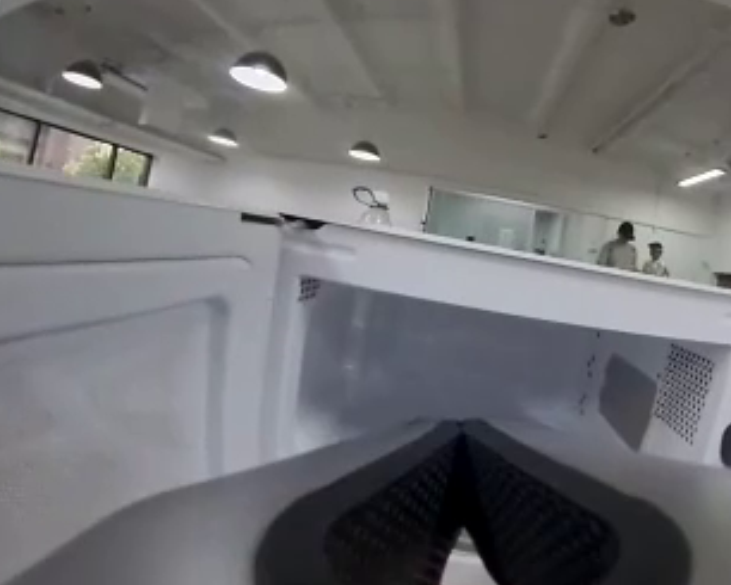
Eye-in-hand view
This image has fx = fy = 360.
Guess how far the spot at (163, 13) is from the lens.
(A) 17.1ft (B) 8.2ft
(B)
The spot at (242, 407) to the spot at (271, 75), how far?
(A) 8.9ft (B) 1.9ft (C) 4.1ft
(A)
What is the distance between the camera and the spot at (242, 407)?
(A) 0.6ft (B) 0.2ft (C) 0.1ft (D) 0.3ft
(A)
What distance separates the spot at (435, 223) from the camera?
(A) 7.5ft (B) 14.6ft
(B)
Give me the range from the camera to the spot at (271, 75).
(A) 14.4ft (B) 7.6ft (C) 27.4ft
(B)
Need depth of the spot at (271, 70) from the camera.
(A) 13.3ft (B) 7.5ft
(B)
